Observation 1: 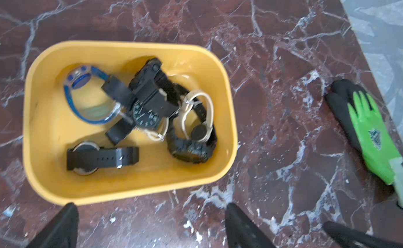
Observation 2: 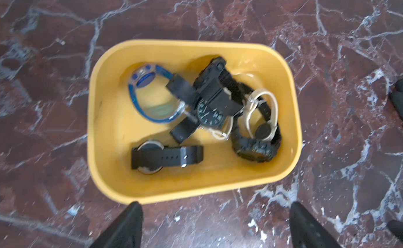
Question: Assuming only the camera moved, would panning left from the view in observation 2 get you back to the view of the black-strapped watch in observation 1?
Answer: no

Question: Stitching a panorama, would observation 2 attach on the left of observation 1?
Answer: yes

